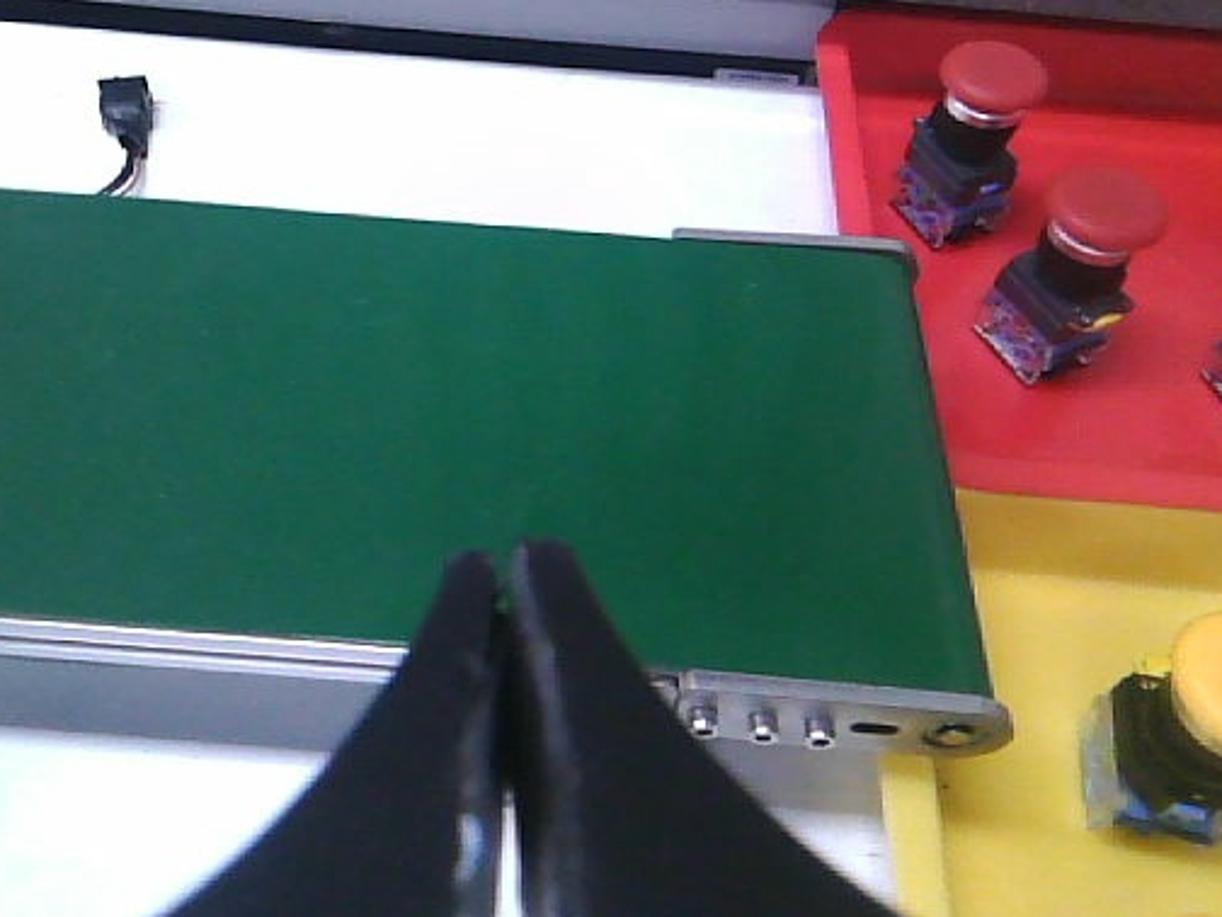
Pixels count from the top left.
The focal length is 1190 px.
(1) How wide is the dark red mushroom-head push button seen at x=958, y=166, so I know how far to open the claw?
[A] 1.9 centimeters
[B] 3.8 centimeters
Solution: B
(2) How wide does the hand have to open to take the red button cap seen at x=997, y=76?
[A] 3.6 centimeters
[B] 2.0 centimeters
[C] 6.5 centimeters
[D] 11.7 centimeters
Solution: A
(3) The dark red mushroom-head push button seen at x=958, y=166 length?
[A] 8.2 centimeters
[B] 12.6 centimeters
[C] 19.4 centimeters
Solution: A
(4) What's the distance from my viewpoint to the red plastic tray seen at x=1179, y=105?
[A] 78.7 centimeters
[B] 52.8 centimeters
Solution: B
